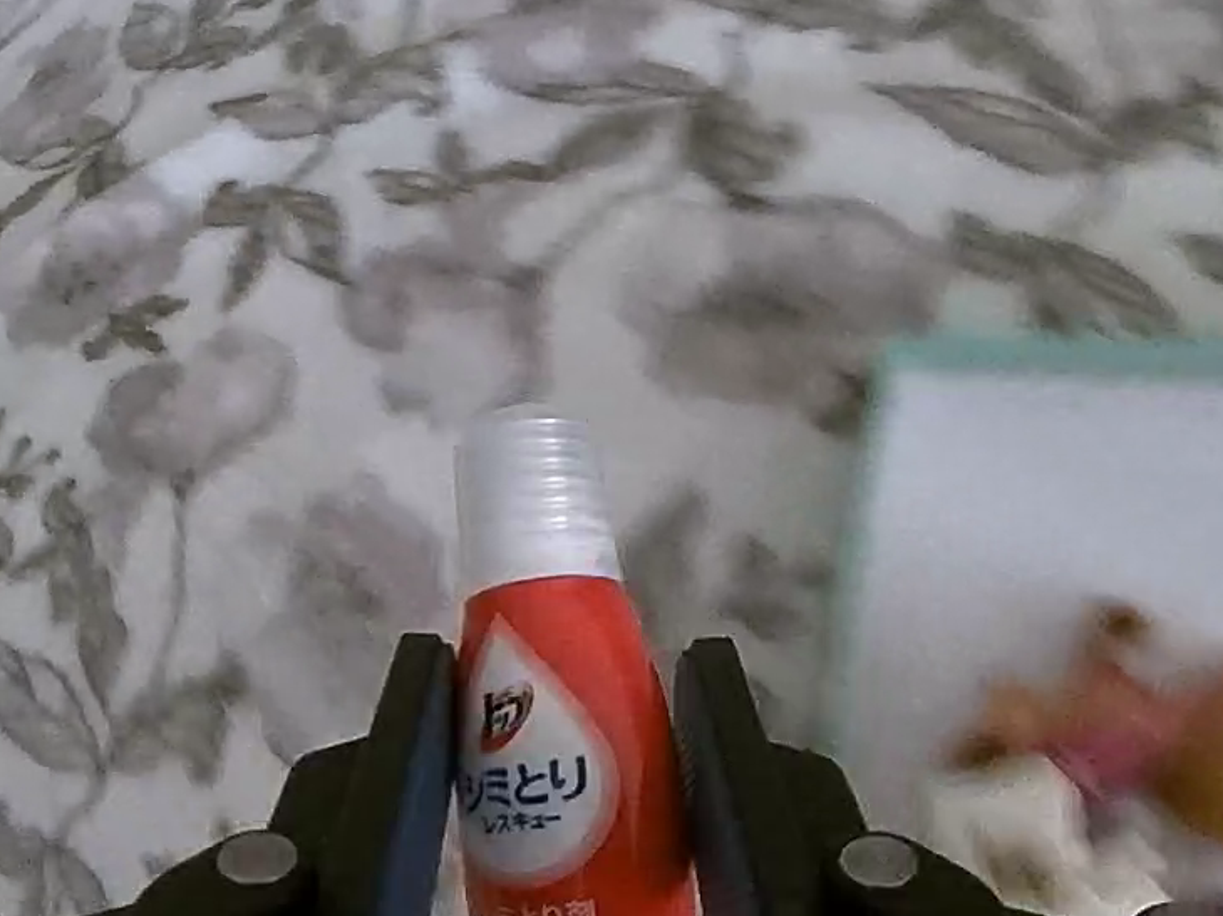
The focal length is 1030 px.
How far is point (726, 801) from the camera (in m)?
0.091
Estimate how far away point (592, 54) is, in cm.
28.9
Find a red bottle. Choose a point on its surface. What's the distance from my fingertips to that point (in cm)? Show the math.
Where the fingertips would meet: at (561, 676), depth: about 12.9 cm
Red bottle: at (577, 849), depth: about 10.2 cm
Ahead = object depth - fingertip depth = 10.2 - 12.9 = -2.7 cm
Right of the fingertips: about 0.1 cm
Down from the fingertips: about 1.2 cm
Total distance = sqrt(ahead^2 + right^2 + down^2) = sqrt((-2.7)^2 + 0.1^2 + 1.2^2) = 3.0 cm
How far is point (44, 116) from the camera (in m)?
0.357
